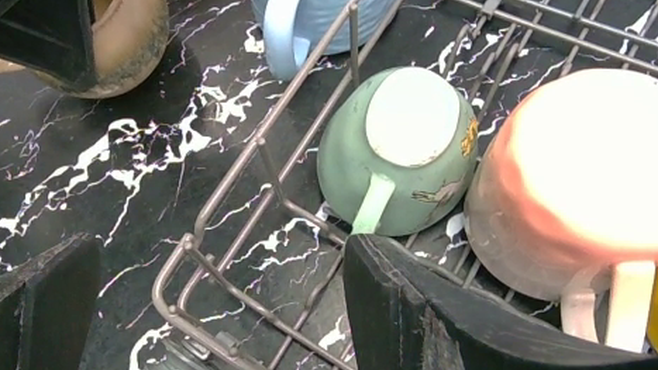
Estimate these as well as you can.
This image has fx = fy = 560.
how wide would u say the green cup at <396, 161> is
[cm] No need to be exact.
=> My estimate is 9 cm.
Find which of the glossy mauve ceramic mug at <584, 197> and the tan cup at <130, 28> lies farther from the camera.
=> Farther: the tan cup
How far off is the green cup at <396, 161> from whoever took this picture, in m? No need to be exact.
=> The camera is 0.26 m from the green cup at <396, 161>.
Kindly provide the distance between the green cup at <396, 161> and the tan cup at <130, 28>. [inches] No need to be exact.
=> Around 7 in.
